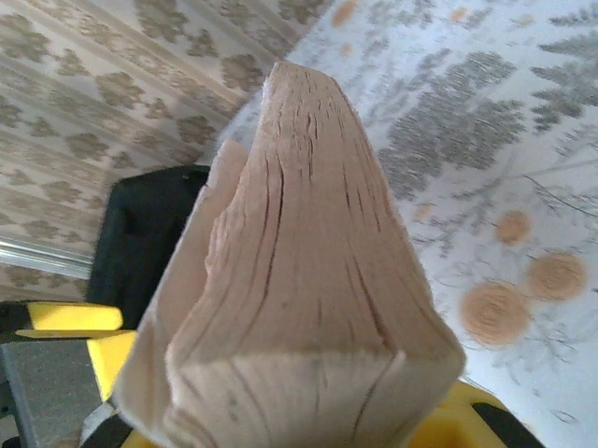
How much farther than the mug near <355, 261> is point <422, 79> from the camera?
I can't tell, because I don't see any mug.

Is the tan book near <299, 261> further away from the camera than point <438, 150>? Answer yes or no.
no

